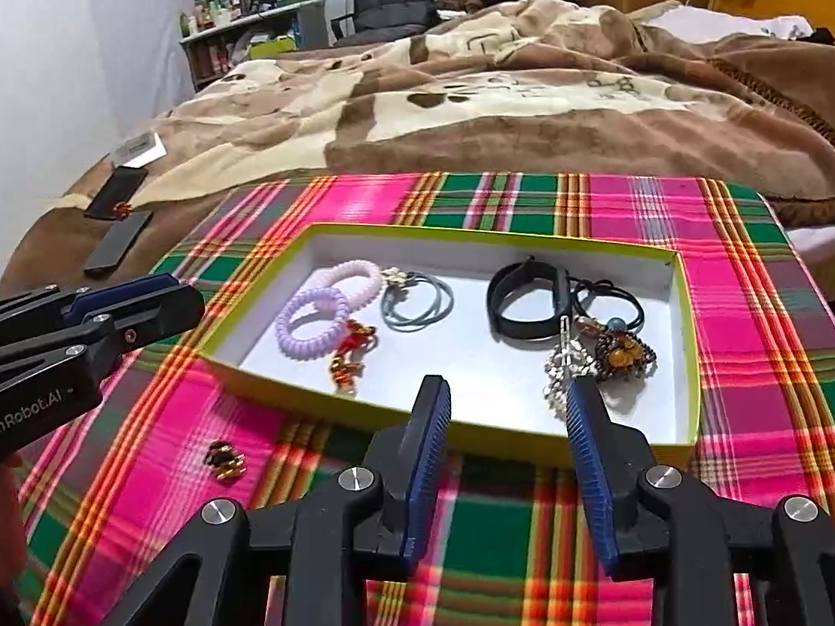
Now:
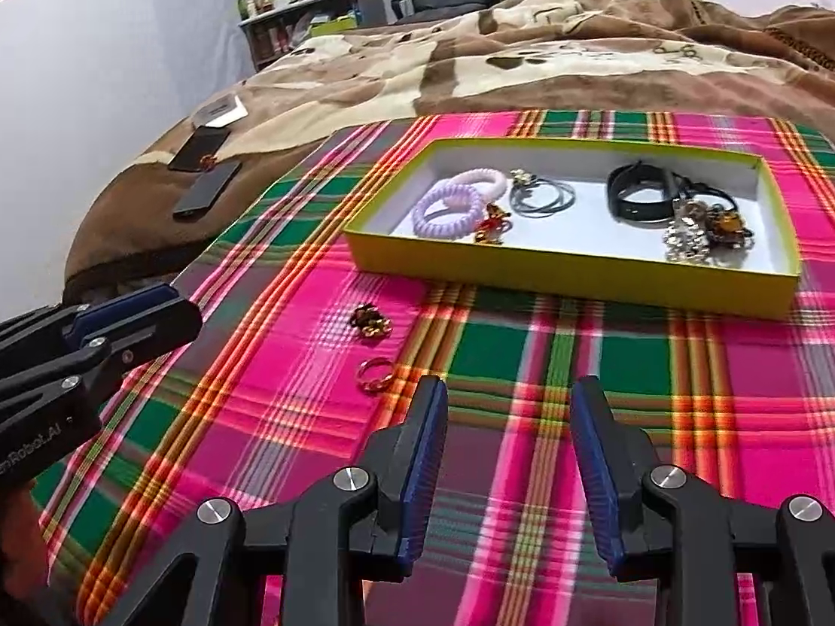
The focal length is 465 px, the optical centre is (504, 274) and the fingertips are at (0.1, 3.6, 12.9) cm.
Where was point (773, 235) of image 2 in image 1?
[679, 361]
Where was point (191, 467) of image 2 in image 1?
[81, 590]
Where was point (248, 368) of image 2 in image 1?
[121, 494]
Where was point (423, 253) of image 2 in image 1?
[272, 388]
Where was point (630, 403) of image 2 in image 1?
[475, 586]
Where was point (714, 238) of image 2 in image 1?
[602, 372]
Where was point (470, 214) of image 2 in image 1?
[334, 329]
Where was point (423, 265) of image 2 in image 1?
[276, 398]
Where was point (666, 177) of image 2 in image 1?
[559, 281]
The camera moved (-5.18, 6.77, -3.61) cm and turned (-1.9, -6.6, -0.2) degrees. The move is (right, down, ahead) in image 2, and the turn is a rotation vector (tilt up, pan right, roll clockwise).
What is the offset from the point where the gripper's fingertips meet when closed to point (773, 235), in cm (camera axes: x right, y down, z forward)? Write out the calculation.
Match in image 1: (679, 361)
Lens distortion: too large to triangulate
Estimated depth ~ 27.2 cm
Right of the camera ~ 17.9 cm
Down from the camera ~ -2.6 cm
From the fingertips = (right, down, depth) - fingertips = (17.9, -2.6, 27.2) - (0.1, 3.6, 12.9) = (17.8, -6.2, 14.3) cm
Between the fingers? no
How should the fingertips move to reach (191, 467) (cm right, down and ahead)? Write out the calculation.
Match in image 1: (81, 590)
Lens distortion: too large to triangulate
Estimated depth ~ 19.3 cm
Right of the camera ~ -17.0 cm
Down from the camera ~ 10.5 cm
From the fingertips = (right, down, depth) - fingertips = (-17.0, 10.5, 19.3) - (0.1, 3.6, 12.9) = (-17.1, 6.9, 6.4) cm
Between the fingers? no
